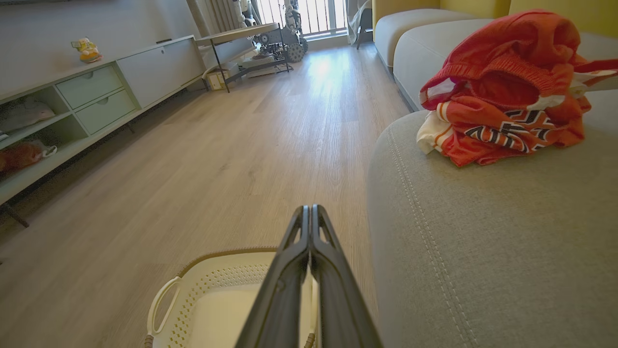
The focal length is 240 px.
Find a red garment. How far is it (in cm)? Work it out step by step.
Pixel: (513, 110)
Edge pixels: (505, 17), (535, 151)
Span in pixels = √((535 − 505)² + (151 − 17)²) = 137 px
True span ≈ 14.6 cm
Depth = focal length × true span ÷ span in pixels = 240 × 14.6 ÷ 137 = 25.6 cm
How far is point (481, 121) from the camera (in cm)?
26.5
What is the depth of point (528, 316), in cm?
16.2
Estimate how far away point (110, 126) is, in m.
1.405
